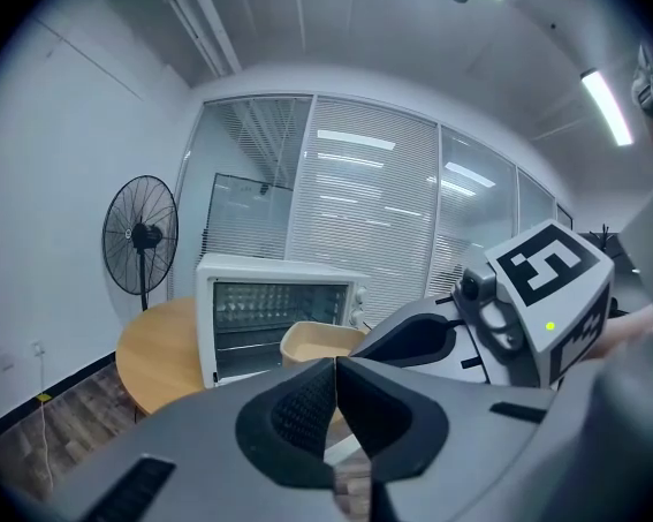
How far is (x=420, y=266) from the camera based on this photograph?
121.2 cm

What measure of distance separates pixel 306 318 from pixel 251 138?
1493 mm

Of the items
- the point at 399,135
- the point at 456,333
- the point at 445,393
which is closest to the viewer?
the point at 445,393

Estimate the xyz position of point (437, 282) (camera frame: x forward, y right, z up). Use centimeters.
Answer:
(121.7, 86.6, -16.7)

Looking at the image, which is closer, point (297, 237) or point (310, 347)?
point (310, 347)

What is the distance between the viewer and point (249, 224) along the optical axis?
52.57 inches

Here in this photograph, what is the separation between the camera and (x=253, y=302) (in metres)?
0.540

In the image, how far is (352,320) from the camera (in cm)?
45.8

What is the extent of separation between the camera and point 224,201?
4.444 feet

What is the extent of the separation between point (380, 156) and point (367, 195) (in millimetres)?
342

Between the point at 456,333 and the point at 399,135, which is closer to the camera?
the point at 456,333

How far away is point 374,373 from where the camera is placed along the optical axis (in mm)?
74

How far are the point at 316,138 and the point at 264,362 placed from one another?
4.635ft

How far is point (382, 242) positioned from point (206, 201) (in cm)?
165.1

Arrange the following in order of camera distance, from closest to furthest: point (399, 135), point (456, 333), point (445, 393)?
point (445, 393)
point (456, 333)
point (399, 135)

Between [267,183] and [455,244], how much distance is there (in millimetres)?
1586

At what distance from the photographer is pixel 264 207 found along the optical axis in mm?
1316

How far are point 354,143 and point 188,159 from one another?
1.486 metres

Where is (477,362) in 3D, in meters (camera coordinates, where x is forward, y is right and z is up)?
(0.076, 0.093, -0.062)

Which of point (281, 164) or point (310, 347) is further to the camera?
point (281, 164)

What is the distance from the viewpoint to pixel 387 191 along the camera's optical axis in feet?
3.902

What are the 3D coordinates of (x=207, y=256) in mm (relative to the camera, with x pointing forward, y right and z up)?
(400, -306, 14)

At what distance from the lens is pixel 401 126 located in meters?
1.160
